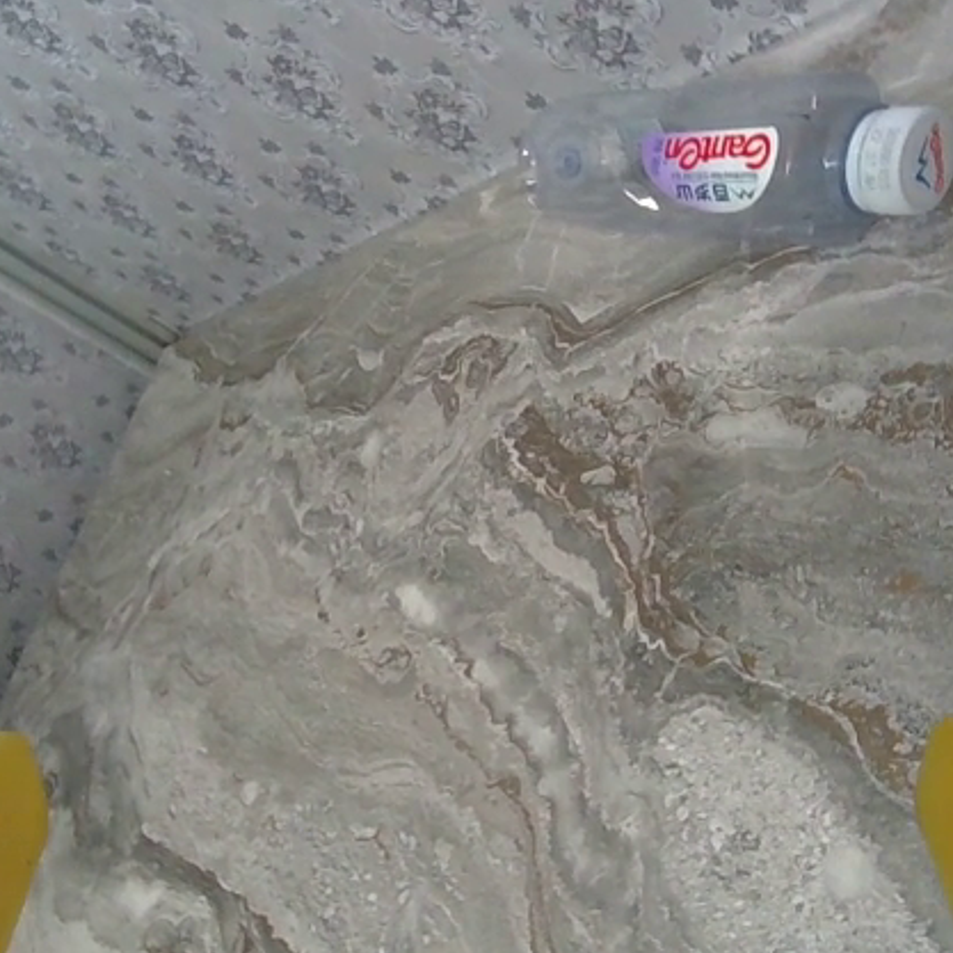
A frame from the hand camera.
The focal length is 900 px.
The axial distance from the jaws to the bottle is 21.9 cm.
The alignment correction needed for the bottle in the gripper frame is 9.8 cm to the right and 3.1 cm up.
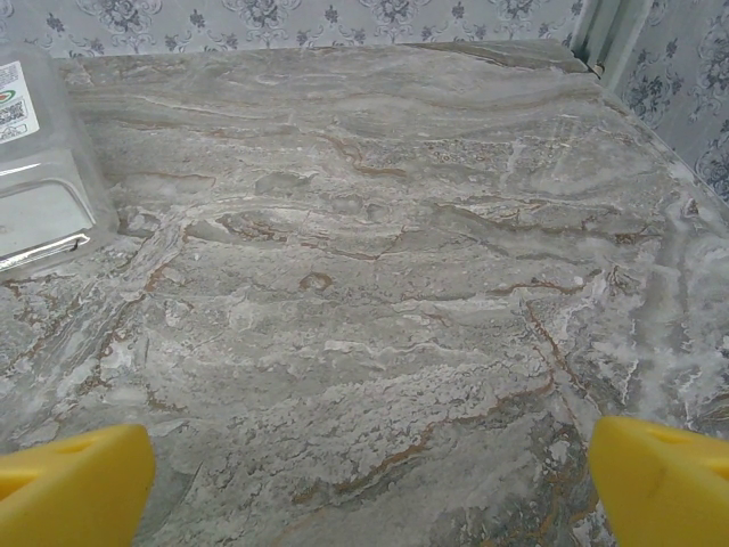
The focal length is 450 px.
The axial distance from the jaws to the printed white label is 13.7 cm.
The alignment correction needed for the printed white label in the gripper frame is 15.5 cm to the left and 4.9 cm up.
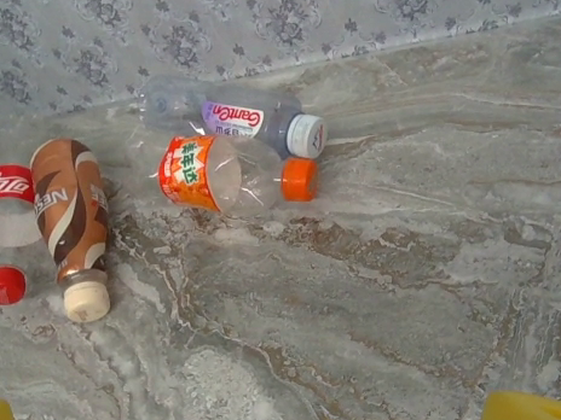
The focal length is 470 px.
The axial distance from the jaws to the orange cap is 24.6 cm.
